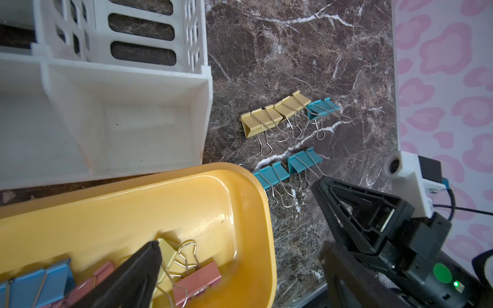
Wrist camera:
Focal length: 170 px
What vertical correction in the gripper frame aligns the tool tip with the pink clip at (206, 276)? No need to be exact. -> The up/down offset of the pink clip at (206, 276) from the tool axis, in the tool frame, is 0.11 meters down.
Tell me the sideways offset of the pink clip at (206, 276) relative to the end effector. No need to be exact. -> The lateral shift required before the jaws line up with the pink clip at (206, 276) is 0.04 meters to the left.
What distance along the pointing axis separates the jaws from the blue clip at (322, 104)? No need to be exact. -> The forward offset of the blue clip at (322, 104) from the gripper's fingertips along the tool axis is 0.21 meters.
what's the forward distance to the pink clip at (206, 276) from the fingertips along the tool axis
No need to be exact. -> For the fingertips to be even with the pink clip at (206, 276), the arm must advance 0.05 meters.
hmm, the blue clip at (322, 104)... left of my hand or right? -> To reach the blue clip at (322, 104), the hand has to go right.
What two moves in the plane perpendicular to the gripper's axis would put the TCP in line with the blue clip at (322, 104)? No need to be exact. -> The alignment correction needed for the blue clip at (322, 104) in the gripper's frame is 0.13 meters to the right and 0.03 meters up.
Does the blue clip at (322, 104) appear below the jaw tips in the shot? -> No.
